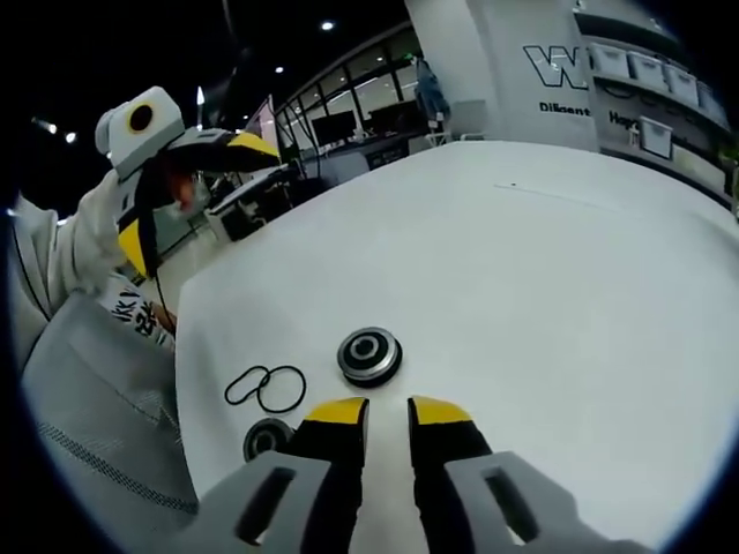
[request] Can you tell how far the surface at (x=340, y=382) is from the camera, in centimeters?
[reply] roughly 16.3 cm
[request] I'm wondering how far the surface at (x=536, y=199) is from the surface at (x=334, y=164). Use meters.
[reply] roughly 2.321 m
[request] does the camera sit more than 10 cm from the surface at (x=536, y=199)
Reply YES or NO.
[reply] YES
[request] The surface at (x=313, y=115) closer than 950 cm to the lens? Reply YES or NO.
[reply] YES
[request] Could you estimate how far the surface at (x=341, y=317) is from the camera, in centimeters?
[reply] roughly 21.8 cm
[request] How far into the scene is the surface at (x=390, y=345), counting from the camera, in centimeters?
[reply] roughly 15.6 cm
